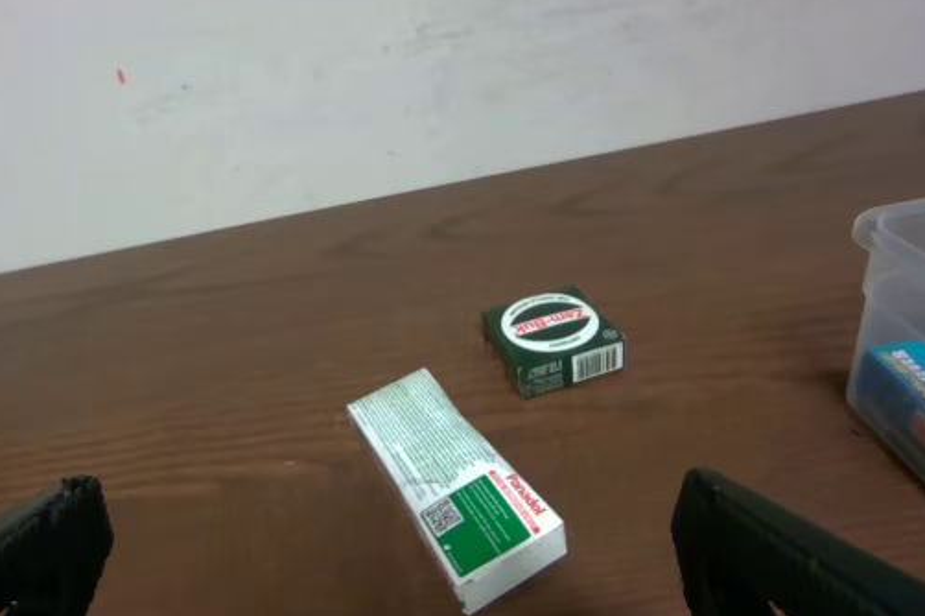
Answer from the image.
The container located at (907, 366) lies to the gripper's right.
The lateral offset of the green Zam-Buk box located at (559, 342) from the gripper fingertips is 10.2 centimetres right.
Only counting the approach direction, the container located at (907, 366) is forward of the fingertip plane by 13.5 centimetres.
